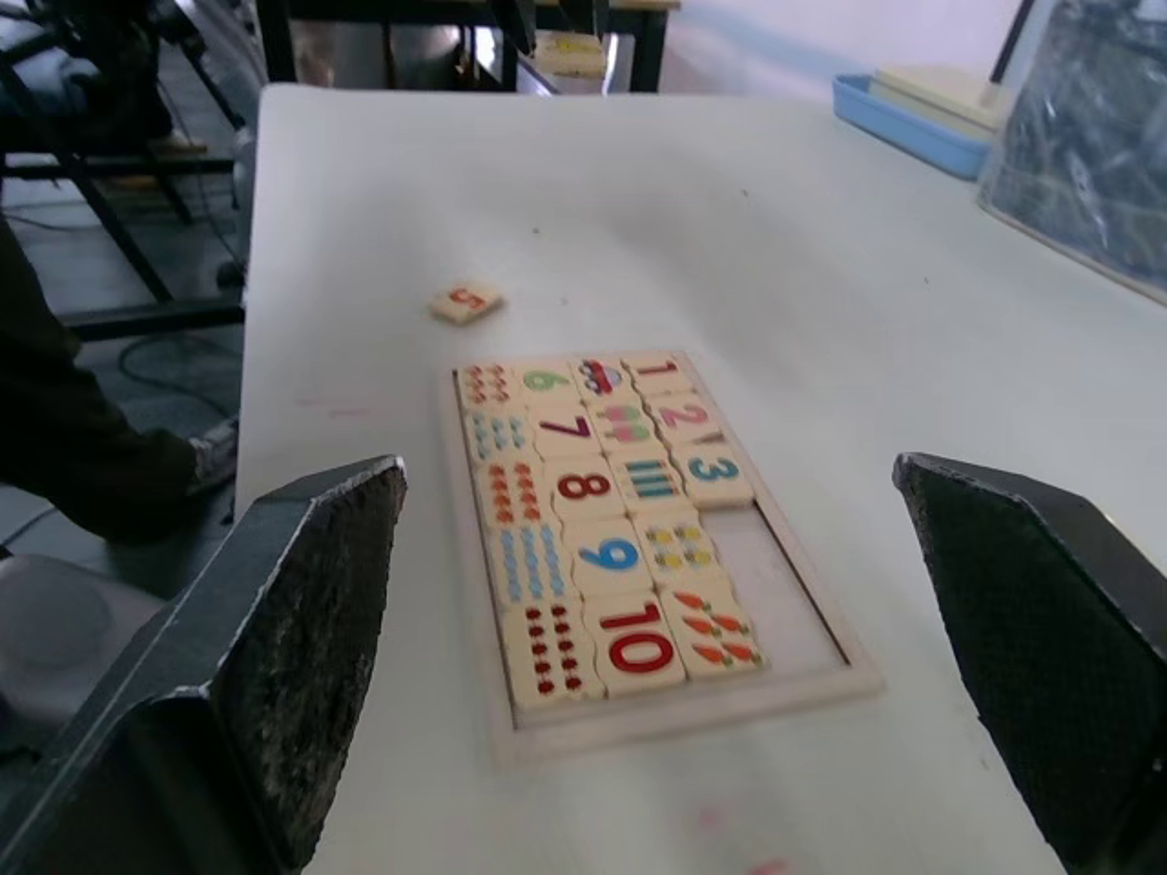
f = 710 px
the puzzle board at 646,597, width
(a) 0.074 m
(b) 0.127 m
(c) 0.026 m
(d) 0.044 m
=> (b) 0.127 m
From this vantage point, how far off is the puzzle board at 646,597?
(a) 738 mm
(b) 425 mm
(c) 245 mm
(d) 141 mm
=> (c) 245 mm
